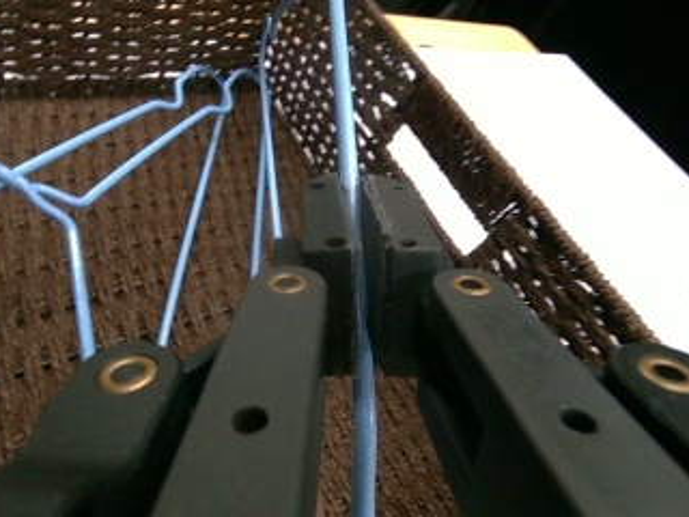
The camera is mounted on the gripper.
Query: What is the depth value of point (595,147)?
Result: 55.6 cm
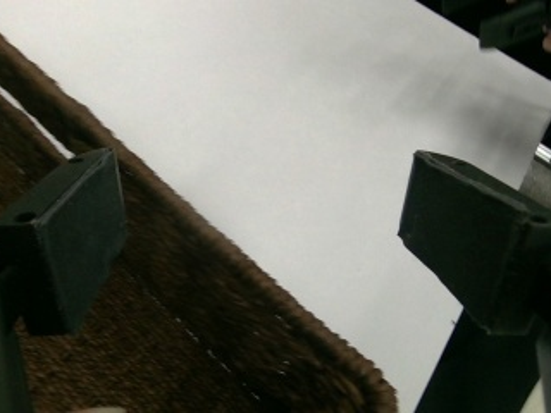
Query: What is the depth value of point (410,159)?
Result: 35.7 cm
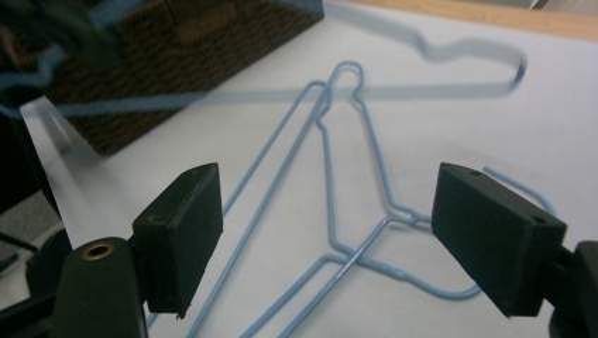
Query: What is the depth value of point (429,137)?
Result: 27.4 cm
